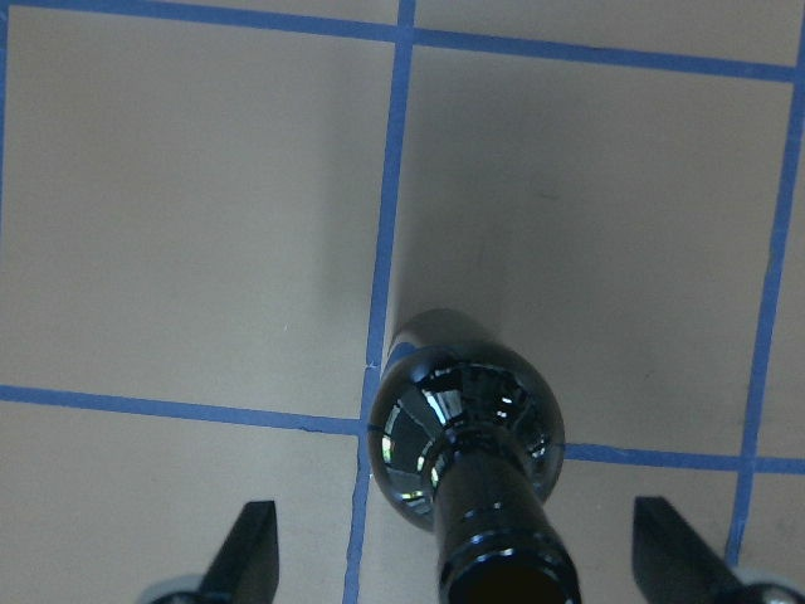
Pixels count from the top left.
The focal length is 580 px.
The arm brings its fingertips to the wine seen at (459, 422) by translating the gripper 0.01m right, 0.02m up and 0.03m forward.
